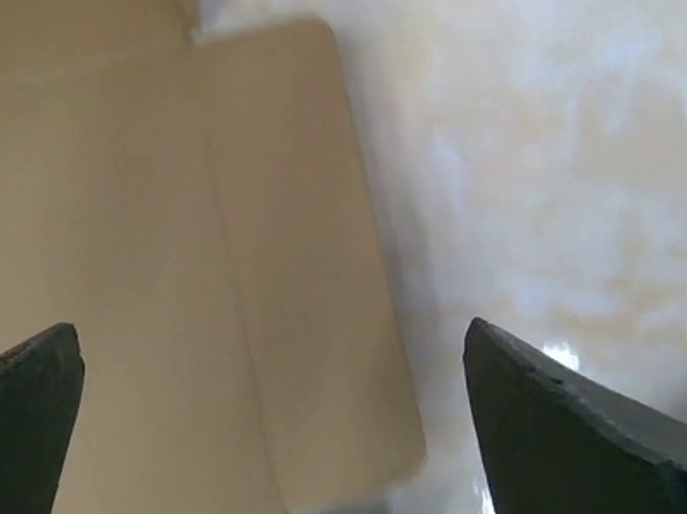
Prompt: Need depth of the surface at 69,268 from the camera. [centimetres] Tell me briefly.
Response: The surface at 69,268 sits about 25.2cm away.

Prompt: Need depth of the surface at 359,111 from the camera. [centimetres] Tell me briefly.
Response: The surface at 359,111 sits about 24.9cm away.

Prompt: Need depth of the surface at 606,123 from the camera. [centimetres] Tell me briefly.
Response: The surface at 606,123 sits about 24.2cm away.

